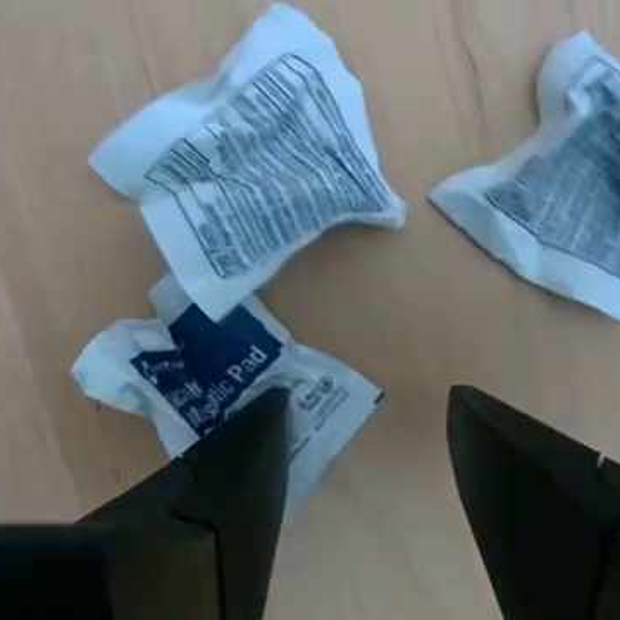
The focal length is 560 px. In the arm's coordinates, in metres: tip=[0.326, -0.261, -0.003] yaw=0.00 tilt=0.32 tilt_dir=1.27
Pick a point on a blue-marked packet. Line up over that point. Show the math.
Blue-marked packet: at (317, 405)
Going straight down, the gripper lands at: (362, 407)
Error right in the picture: about -0.009 m
Error up in the picture: about 0.001 m
Picture right, in the arm's axes = (cos(yaw), sin(yaw)) = (cos(0.00), sin(0.00)) = (1.000, 0.000)
Picture up, in the arm's axes = (-sin(yaw), cos(yaw)) = (0.000, 1.000)
Move = error right * picture right + error up * picture up = -0.009 * (1.000, 0.000) + 0.001 * (0.000, 1.000) = (-0.009, 0.001) m
Goal = tip + move = (0.326, -0.261) + (-0.009, 0.001) = (0.317, -0.260) m
Length of the move = sqrt((-0.009)^2 + 0.001^2) = 0.009 m
Lined up before moving (within 0.02 m)? 0.009 < 0.02, so yes
